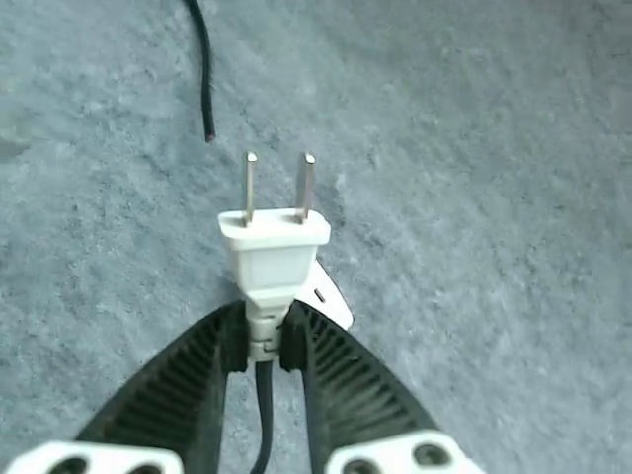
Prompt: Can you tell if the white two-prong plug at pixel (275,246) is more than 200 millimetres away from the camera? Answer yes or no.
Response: no

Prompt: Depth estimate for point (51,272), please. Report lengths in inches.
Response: 7.6

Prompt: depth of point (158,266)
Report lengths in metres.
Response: 0.206

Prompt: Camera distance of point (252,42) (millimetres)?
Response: 264

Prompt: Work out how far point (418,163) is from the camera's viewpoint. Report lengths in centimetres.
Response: 25.7

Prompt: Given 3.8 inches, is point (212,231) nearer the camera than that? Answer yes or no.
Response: no

